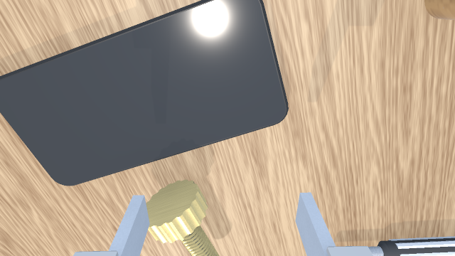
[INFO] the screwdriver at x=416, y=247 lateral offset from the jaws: 14.3 centimeters to the right.
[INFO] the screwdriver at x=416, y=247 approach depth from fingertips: 2.8 centimeters.
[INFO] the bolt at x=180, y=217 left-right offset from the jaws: 2.4 centimeters to the left.
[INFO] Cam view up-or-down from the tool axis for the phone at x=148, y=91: Up.
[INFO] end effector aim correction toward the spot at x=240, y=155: 1.2 centimeters to the right / 0.5 centimeters up.
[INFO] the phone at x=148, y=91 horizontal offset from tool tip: 3.9 centimeters to the left.
